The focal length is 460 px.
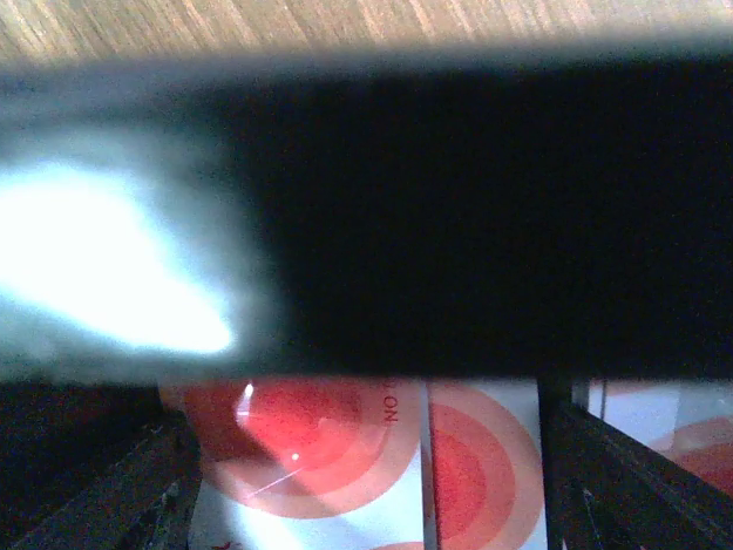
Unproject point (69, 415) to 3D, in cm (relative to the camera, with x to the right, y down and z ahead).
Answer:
(-4.8, 2.3, 7.4)

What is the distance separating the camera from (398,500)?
3.74 inches

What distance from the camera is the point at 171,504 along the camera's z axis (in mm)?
84

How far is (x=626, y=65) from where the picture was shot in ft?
0.261

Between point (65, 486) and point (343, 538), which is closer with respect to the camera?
point (65, 486)

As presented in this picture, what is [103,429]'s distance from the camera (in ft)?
0.260

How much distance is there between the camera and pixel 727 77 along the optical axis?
0.078 metres

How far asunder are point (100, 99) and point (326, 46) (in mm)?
42

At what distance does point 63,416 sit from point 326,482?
1.97 inches

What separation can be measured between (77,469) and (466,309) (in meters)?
0.067

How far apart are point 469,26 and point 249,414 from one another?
0.279 feet

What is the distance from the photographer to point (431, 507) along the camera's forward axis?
0.314 ft

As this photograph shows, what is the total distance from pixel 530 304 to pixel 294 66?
6.2 cm

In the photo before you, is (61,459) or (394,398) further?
(394,398)

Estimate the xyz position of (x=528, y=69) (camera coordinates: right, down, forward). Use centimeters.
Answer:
(2.9, -3.7, 8.1)

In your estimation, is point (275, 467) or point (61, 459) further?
point (275, 467)

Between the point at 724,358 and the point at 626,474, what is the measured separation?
1.45 inches

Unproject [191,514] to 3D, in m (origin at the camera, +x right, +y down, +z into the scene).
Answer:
(-0.036, 0.049, 0.094)

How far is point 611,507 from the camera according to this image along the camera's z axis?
7.2 cm

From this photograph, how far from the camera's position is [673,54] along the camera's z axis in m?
0.079

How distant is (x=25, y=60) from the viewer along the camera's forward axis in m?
0.089
